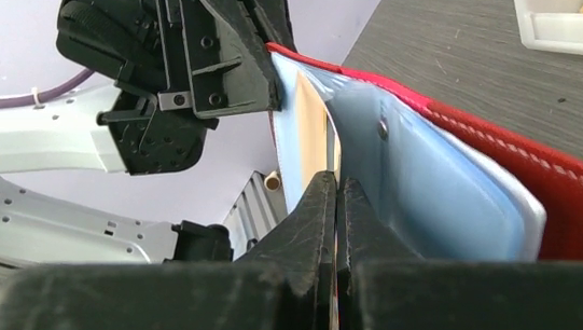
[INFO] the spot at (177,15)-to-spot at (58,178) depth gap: 21.1 inches
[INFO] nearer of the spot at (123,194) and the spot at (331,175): the spot at (331,175)
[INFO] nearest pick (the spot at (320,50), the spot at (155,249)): the spot at (155,249)
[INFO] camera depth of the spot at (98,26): 12.3 inches
